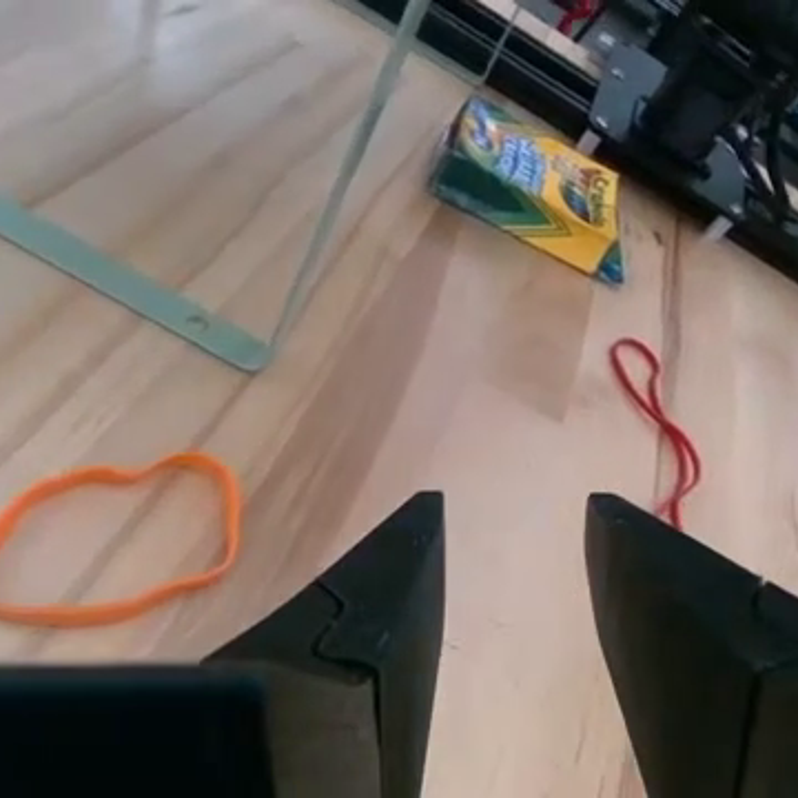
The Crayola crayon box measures 10.3 cm across.
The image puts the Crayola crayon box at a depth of 37.0 cm.
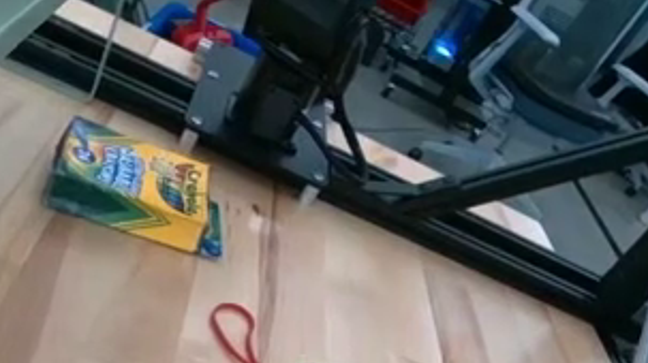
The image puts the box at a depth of 43.5 cm.
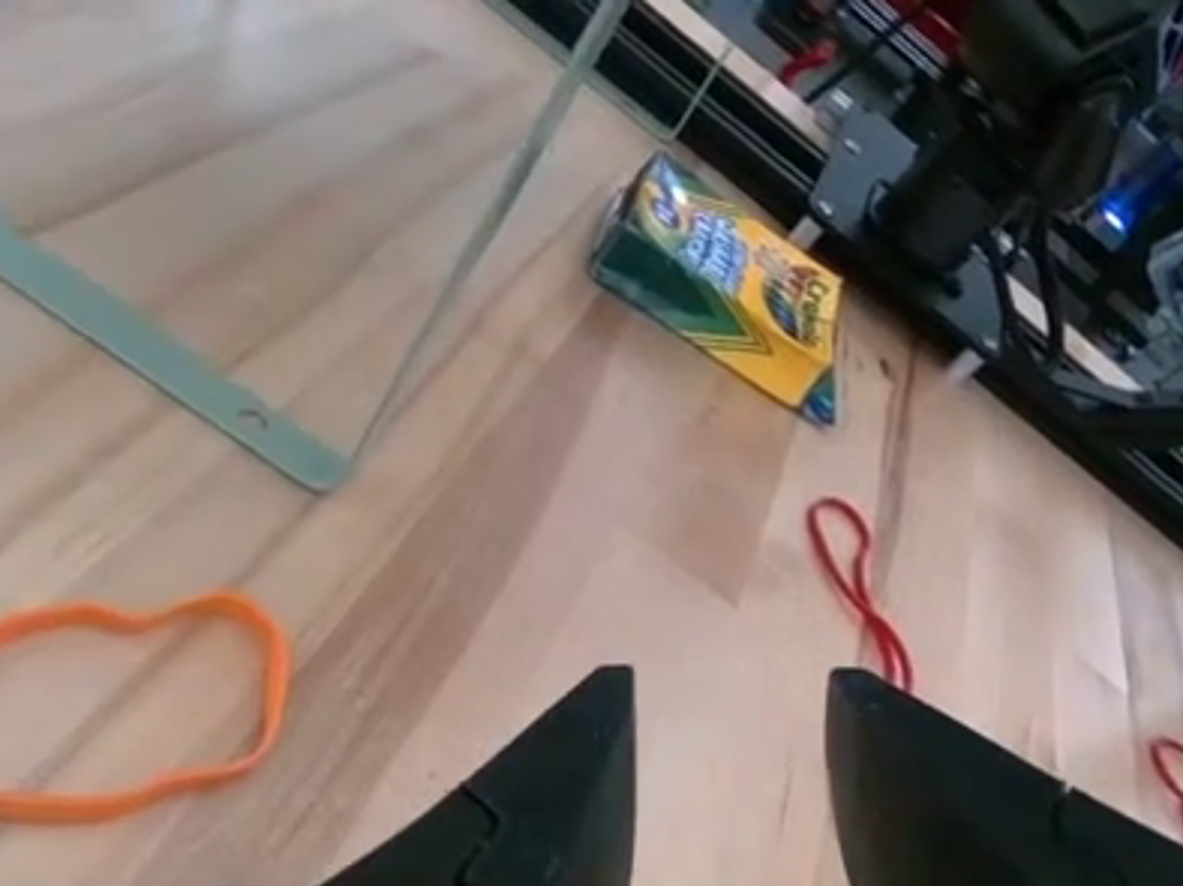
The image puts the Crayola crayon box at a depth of 37.6 cm.
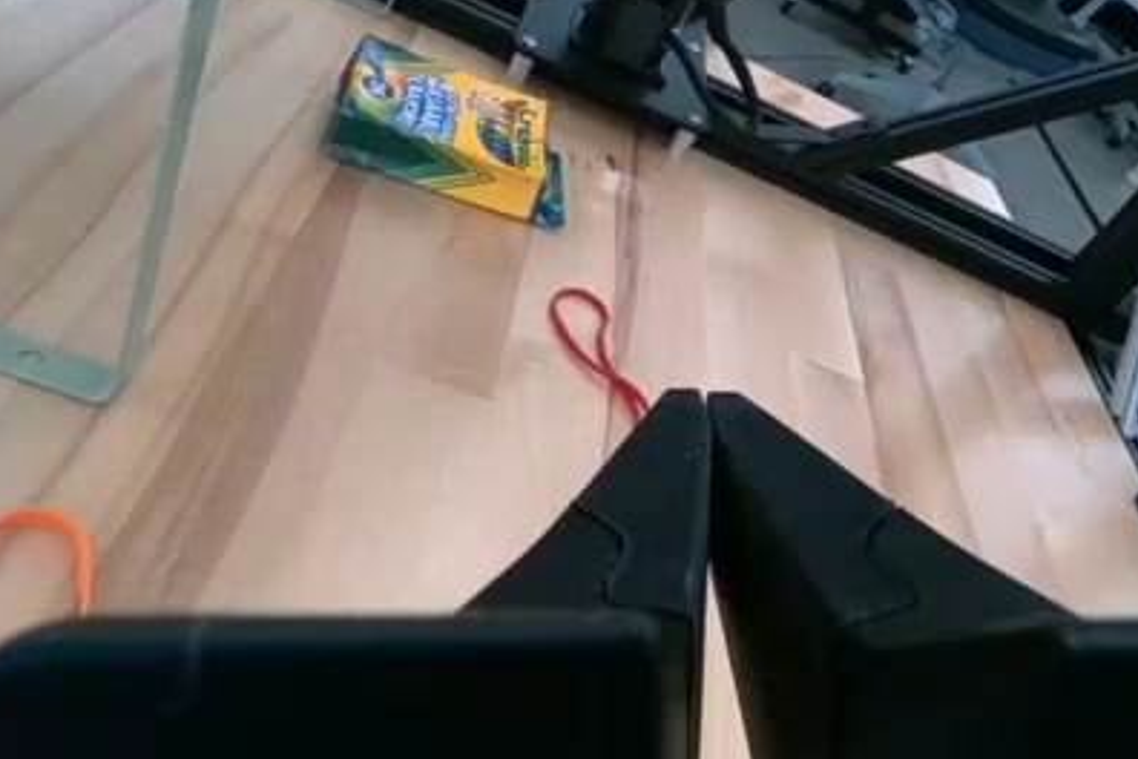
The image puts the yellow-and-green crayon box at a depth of 42.9 cm.
